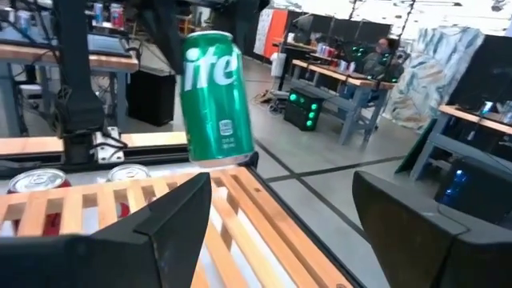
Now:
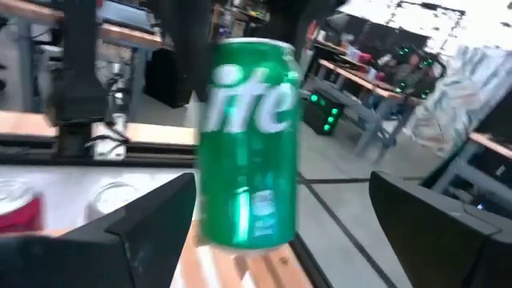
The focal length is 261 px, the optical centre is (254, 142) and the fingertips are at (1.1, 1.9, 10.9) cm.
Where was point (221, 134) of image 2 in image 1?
[193, 91]
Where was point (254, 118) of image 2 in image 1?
[212, 77]
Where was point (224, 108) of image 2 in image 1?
[193, 74]
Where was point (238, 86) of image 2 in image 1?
[199, 60]
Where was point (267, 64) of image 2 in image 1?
[216, 44]
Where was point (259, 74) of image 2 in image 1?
[212, 50]
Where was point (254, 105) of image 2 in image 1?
[211, 69]
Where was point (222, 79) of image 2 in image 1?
[189, 57]
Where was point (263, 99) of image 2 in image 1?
[216, 65]
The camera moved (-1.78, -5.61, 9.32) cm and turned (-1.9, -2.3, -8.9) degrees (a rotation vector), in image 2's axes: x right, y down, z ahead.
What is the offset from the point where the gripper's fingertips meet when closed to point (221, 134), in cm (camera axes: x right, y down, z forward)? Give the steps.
Match in image 1: (193, 91)
Lens distortion: small
Corrected for the turn = (193, 91) rotated by (1.9, 2.3, 8.9) degrees = (213, 74)
Disparity in y = 74 - 134 = -60 px
Pixels from centre = 74 - 142 = -68 px
Depth = (focal length * move down - pixels from centre * move ahead) / disparity = (261 * (-5.61) - (-68) * 9.32) / (-60) = (-1464.21 - (-633.76)) / (-60) = -830.45 / (-60) = 13.8 cm
Right of the camera = (x - centre x) * depth / focal length = (221 - 254) * 13.8 / 261 = -1.7 cm
Down from the camera = (y - centre y) * depth / focal length = (134 - 142) * 13.8 / 261 = -0.4 cm
From the fingertips = (right, down, depth) - fingertips = (-1.7, -0.4, 13.8) - (1.1, 1.9, 10.9) = (-2.8, -2.3, 2.9) cm
Between the fingers? no
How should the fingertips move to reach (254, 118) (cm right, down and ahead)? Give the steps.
Match in image 1: (212, 77)
Lens distortion: small
Corrected for the turn = (212, 77) rotated by (1.9, 2.3, 8.9) degrees = (234, 63)
Disparity in y = 63 - 118 = -55 px
Pixels from centre = 63 - 142 = -79 px
Depth = (focal length * move down - pixels from centre * move ahead) / disparity = (261 * (-5.61) - (-79) * 9.32) / (-55) = (-1464.21 - (-736.28)) / (-55) = -727.93 / (-55) = 13.2 cm
Right of the camera = (x - centre x) * depth / focal length = (254 - 254) * 13.2 / 261 = 0.0 cm
Down from the camera = (y - centre y) * depth / focal length = (118 - 142) * 13.2 / 261 = -1.2 cm
From the fingertips = (right, down, depth) - fingertips = (0.0, -1.2, 13.2) - (1.1, 1.9, 10.9) = (-1.1, -3.1, 2.3) cm
Between the fingers? no
